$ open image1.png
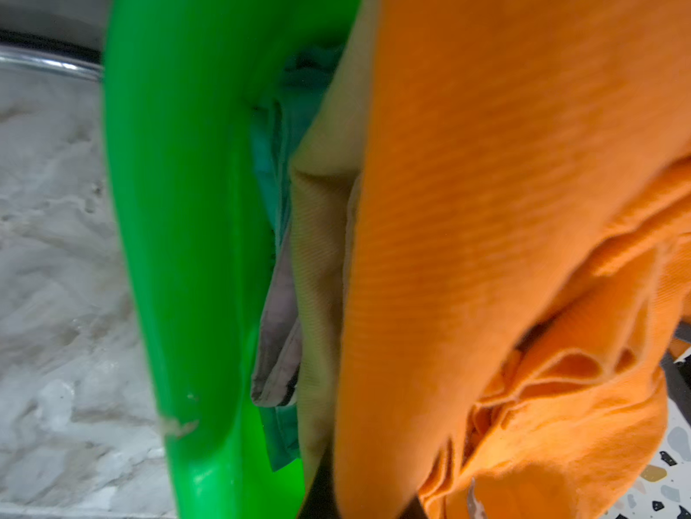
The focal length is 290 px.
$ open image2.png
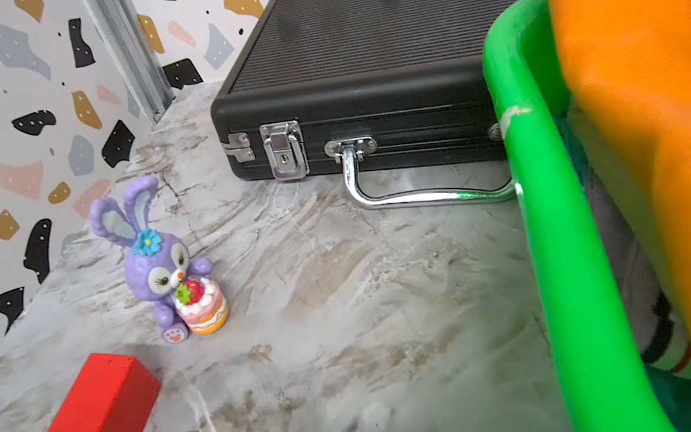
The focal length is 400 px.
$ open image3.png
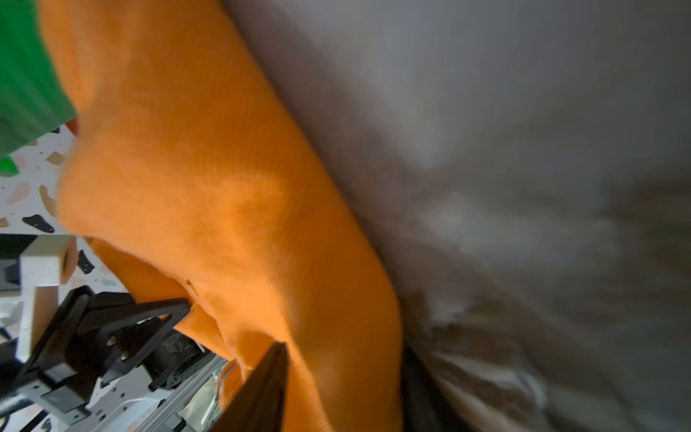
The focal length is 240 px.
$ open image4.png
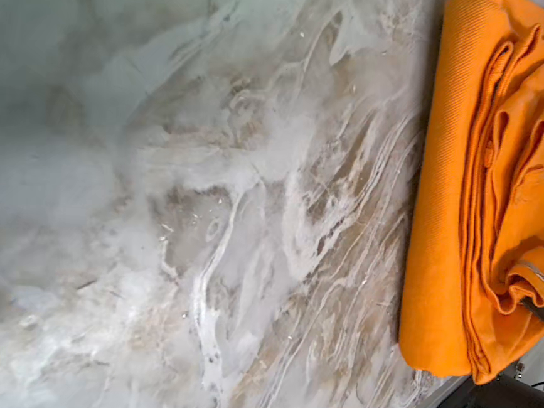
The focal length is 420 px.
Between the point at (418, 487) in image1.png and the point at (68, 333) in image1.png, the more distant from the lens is the point at (68, 333) in image1.png.
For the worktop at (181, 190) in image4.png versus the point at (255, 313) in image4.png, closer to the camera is the worktop at (181, 190) in image4.png.
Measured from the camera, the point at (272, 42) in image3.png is 0.052 metres away.
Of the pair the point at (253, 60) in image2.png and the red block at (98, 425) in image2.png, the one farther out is the point at (253, 60) in image2.png.
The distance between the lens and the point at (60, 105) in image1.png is 0.109 metres.
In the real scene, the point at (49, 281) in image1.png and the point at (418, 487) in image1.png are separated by 0.158 metres, point to point.
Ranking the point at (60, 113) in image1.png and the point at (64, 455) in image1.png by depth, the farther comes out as the point at (64, 455) in image1.png.
